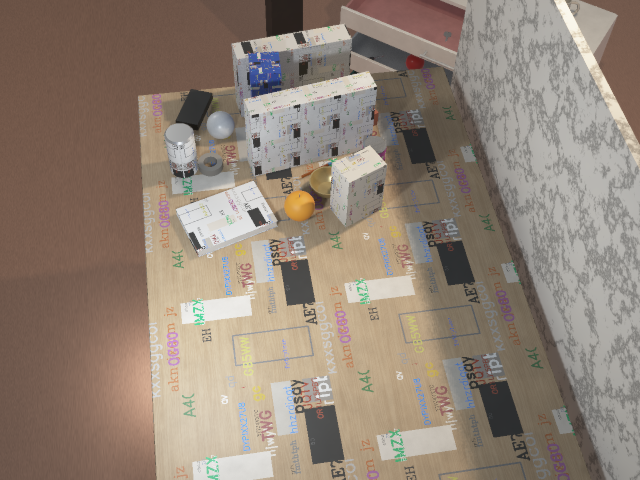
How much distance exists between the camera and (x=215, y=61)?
11.635ft

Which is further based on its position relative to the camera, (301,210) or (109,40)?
(109,40)

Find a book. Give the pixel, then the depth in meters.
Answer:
[226,218], 1.861 meters

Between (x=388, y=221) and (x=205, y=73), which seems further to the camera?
(x=205, y=73)

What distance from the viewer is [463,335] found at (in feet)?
5.648

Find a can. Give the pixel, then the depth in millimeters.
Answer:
[181, 150], 1872 millimeters

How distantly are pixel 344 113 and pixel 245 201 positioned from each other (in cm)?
30.0

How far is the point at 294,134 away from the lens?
1891mm

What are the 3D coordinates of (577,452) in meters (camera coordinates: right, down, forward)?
(0.486, 0.401, 1.578)

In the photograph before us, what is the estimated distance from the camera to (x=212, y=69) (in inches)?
138.47

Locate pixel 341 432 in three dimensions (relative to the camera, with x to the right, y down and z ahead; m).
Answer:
(0.041, 0.366, 1.591)

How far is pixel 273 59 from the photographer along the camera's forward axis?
1.899 meters

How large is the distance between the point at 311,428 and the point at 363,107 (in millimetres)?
735

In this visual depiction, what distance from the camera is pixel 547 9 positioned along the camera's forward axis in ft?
5.199

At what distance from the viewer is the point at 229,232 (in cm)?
183.8

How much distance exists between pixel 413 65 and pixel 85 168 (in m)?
1.307

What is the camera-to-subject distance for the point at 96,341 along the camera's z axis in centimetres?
274.4

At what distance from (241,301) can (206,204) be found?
0.260 m

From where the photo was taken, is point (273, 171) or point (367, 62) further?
point (367, 62)
